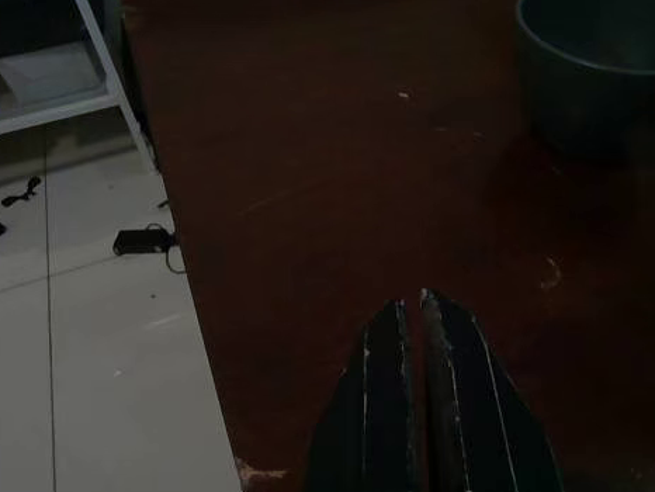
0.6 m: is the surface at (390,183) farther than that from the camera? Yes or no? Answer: no
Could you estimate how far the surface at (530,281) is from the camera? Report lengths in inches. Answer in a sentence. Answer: The camera sees the surface at (530,281) at a depth of 10.1 in.
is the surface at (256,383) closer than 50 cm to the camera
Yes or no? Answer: yes
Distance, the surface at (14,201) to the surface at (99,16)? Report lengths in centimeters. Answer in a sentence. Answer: A straight line from the surface at (14,201) to the surface at (99,16) would be 46.6 cm long.
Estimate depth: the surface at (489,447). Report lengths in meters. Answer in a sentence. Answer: The depth of the surface at (489,447) is 0.070 m.
